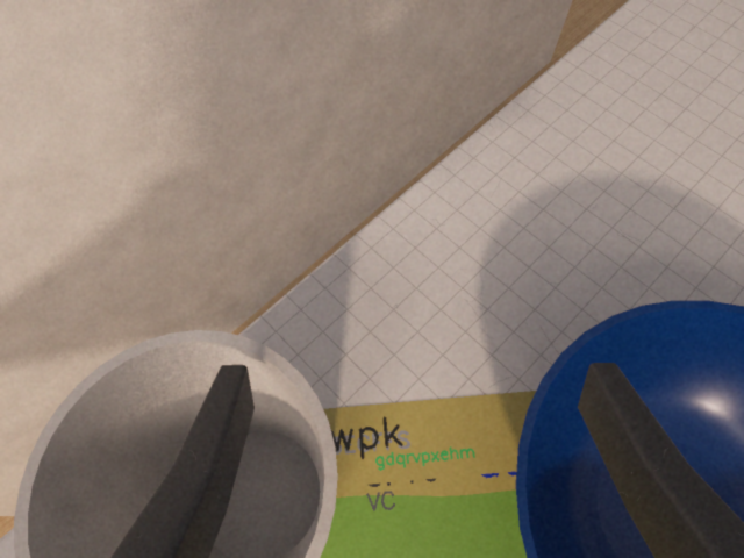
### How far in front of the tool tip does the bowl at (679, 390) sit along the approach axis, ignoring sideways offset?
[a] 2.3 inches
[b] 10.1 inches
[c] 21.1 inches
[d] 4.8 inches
[a]

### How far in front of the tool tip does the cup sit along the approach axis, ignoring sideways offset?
0.8 inches

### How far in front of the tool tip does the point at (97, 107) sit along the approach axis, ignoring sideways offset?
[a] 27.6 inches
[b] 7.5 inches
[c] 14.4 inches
[c]

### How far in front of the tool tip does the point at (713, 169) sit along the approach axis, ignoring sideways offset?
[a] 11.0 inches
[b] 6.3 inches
[b]

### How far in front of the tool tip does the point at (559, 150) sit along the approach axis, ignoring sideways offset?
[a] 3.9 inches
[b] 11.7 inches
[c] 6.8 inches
[c]

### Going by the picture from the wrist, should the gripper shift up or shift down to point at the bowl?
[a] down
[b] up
[a]

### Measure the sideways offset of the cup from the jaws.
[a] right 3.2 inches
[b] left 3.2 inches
[b]

